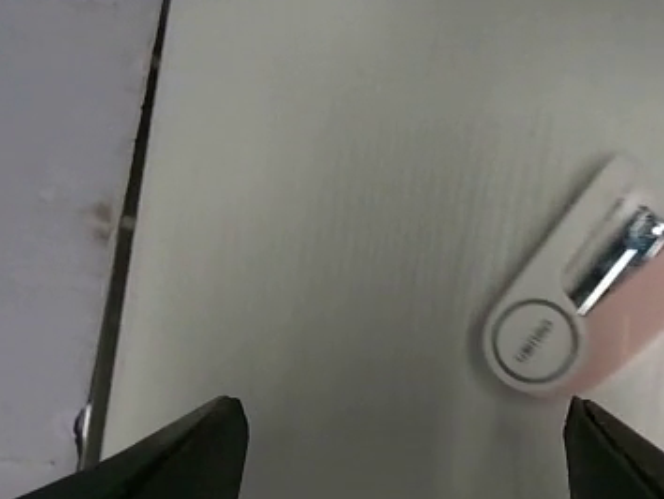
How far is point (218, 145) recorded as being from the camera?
9.49 inches

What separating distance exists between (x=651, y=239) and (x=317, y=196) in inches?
3.90

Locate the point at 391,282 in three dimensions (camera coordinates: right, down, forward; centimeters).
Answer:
(1.8, 1.0, 21.7)

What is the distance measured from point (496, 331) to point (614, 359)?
0.098 ft

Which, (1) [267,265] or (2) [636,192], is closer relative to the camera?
(2) [636,192]

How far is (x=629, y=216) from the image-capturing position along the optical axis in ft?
0.585

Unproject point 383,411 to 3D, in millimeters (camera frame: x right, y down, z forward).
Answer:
(15, 48, 212)

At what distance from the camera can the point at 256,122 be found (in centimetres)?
23.8

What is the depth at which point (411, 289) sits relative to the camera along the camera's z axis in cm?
21.4

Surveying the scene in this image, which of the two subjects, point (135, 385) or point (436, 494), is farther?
point (135, 385)

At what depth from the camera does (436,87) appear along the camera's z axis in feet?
0.722

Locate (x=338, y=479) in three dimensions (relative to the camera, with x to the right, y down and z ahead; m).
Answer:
(0.002, 0.068, 0.214)

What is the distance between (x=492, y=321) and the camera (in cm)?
18.0

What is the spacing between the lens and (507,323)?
0.178 metres

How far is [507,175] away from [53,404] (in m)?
0.160

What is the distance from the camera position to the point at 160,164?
0.247 meters

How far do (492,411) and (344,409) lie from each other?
4.4cm

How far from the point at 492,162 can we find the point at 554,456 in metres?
0.086

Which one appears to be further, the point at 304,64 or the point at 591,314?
the point at 304,64

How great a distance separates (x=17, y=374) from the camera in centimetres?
24.8

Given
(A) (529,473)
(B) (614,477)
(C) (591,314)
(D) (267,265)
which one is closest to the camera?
(B) (614,477)

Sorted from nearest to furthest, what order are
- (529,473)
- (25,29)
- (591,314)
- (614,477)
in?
(614,477)
(591,314)
(529,473)
(25,29)

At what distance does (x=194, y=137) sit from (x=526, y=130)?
104 mm
